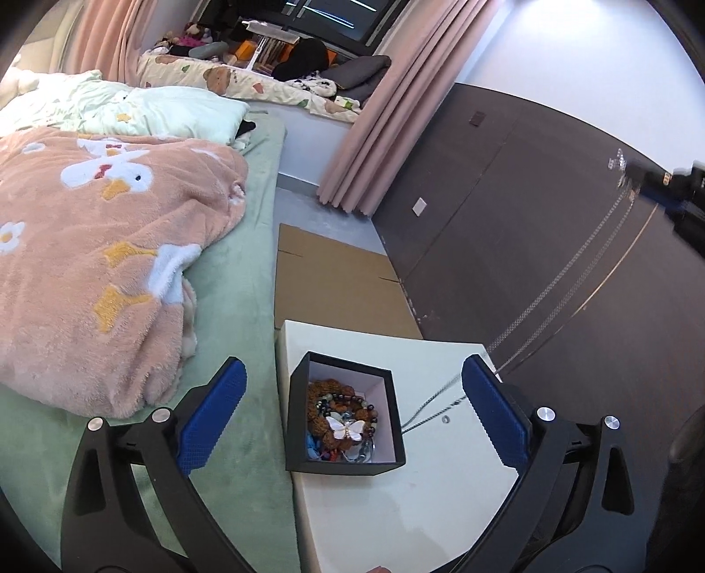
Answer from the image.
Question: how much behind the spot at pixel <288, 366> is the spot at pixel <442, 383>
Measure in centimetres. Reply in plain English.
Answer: The spot at pixel <442, 383> is farther from the camera than the spot at pixel <288, 366> by 10.9 cm.

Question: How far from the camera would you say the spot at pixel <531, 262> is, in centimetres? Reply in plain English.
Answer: The depth of the spot at pixel <531, 262> is 83.3 cm.

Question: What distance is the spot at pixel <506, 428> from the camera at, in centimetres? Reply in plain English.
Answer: The distance from the camera to the spot at pixel <506, 428> is 6.8 cm.

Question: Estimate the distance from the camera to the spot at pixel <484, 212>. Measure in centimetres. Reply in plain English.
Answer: From where the picture was taken, the spot at pixel <484, 212> is about 107.3 cm away.

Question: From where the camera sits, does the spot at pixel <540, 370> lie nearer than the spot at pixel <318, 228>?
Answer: yes

